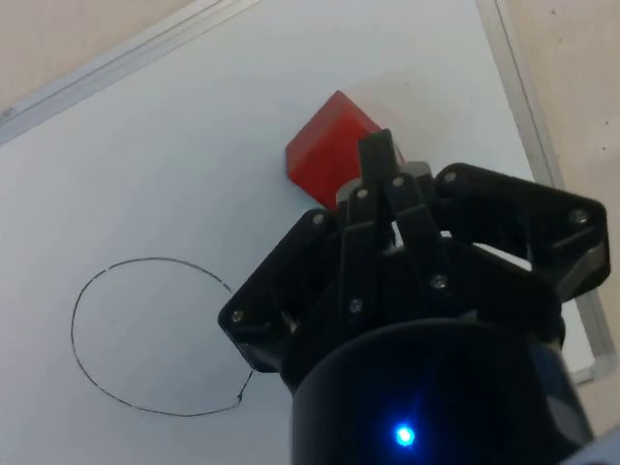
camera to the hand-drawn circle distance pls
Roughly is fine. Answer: Maybe 17 in.
